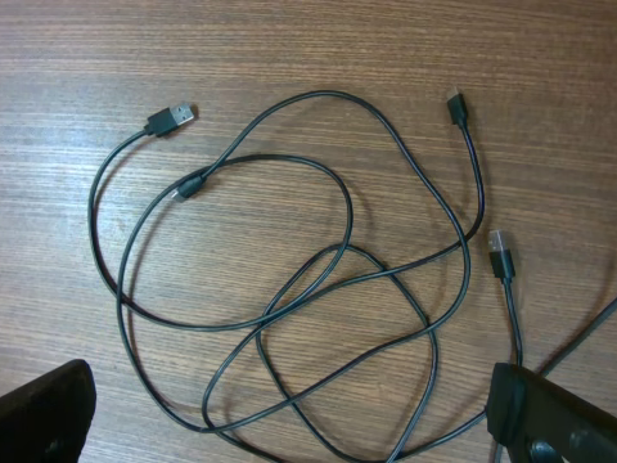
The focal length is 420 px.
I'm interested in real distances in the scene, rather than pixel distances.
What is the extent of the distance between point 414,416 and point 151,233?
0.212 metres

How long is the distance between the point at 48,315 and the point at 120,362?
0.065 meters

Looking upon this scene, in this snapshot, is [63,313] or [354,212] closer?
[354,212]

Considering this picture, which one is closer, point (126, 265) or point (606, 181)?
point (606, 181)

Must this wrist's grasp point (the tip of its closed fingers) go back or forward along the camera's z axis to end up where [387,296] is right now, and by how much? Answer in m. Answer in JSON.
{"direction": "forward", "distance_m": 0.173}

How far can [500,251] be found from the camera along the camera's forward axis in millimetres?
254

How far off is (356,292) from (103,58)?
248 mm

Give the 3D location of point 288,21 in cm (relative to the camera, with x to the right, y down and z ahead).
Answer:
(-1.4, -14.4, 28.4)

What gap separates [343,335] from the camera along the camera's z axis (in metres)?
0.270

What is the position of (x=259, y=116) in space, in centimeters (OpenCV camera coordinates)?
(-3.4, -7.8, 28.4)

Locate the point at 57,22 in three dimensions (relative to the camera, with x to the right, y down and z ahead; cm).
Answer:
(-18.9, -15.7, 30.5)

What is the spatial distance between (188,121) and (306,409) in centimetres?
21.1

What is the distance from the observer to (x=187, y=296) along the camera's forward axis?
28.4 centimetres

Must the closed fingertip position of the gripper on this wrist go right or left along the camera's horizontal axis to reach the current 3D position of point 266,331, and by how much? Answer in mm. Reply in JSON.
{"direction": "left", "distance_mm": 25}

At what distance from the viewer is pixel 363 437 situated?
26.6 centimetres

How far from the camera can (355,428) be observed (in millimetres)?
267

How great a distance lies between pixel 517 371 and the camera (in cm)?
8.9

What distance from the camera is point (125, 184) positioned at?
11.53 inches

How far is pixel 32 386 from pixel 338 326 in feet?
0.690

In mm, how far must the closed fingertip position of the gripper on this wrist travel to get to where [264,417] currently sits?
202

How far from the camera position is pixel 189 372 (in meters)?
0.281

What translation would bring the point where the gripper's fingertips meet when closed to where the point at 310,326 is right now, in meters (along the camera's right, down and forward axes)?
(0.004, 0.027, 0.178)

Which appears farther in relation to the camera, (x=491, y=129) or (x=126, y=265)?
(x=126, y=265)

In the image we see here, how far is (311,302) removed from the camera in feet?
0.898

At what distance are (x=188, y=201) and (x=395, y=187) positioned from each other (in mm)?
140
